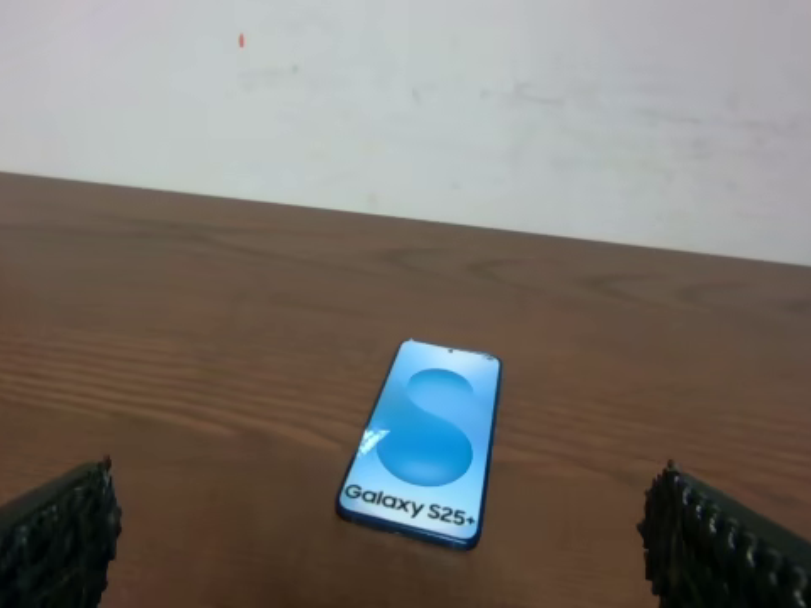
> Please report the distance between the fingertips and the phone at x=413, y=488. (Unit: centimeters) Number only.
20.6
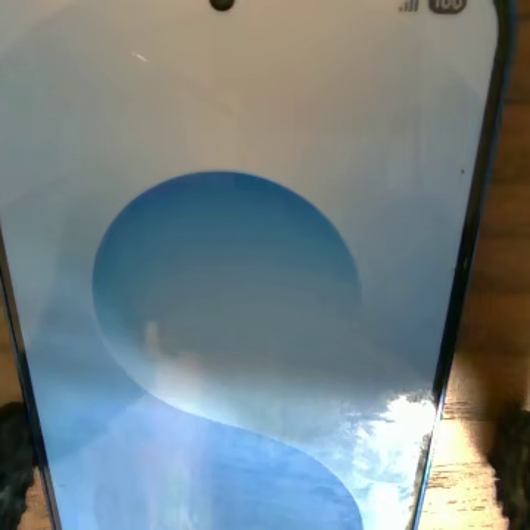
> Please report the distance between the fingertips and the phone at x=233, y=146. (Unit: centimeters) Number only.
5.8
